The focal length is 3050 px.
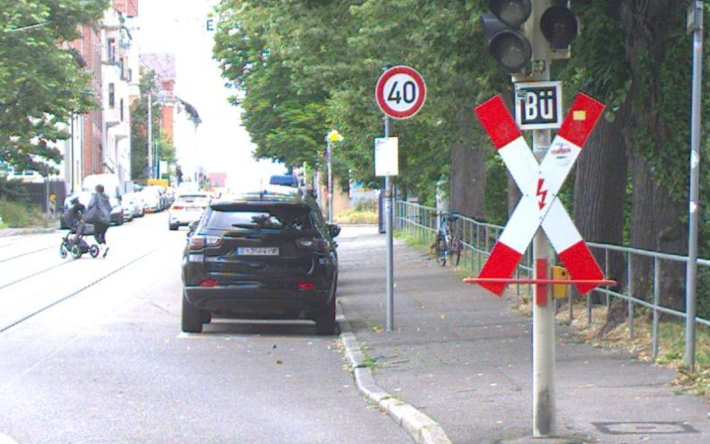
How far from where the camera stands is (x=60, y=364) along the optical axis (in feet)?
96.3

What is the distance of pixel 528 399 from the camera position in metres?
22.7

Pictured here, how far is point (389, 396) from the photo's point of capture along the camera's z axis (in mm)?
24794

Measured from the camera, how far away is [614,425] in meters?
20.0

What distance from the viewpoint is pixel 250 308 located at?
115ft

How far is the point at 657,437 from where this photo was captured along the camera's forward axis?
19253 mm

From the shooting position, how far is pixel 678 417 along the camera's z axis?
2069 centimetres

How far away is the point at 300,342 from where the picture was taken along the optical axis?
1314 inches
